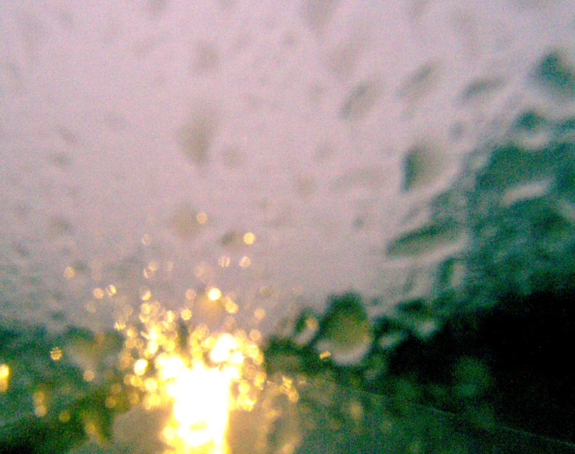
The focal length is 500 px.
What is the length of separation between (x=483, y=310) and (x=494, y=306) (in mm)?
3564

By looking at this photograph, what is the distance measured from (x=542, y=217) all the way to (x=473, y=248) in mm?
2832

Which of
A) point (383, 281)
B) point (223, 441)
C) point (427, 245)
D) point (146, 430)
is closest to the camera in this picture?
point (383, 281)

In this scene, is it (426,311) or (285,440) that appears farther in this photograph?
(426,311)

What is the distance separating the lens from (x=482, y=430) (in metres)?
9.89

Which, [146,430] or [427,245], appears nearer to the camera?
[146,430]

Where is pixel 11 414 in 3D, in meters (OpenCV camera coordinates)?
(-20.62, 13.56, 32.62)

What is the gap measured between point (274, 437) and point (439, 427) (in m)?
3.58

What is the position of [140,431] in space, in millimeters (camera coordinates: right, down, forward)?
(-3141, 4280, 9710)

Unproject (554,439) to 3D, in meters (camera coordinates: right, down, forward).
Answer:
(4.61, 3.71, 8.89)

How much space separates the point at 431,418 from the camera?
11.6 metres

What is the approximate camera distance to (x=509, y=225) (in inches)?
963

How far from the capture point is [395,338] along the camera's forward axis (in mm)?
30773

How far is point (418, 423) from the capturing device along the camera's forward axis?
10944mm

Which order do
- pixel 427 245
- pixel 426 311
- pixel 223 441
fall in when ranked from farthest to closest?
pixel 426 311
pixel 427 245
pixel 223 441

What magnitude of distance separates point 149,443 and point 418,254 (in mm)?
17904

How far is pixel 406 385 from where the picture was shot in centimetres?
2155

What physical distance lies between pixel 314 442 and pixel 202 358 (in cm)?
1678

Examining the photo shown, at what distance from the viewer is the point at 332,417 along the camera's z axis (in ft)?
38.6

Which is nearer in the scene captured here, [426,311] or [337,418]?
[337,418]

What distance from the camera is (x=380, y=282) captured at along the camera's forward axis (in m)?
2.53

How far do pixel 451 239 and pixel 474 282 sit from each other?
262cm

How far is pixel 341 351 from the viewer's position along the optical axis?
142 ft
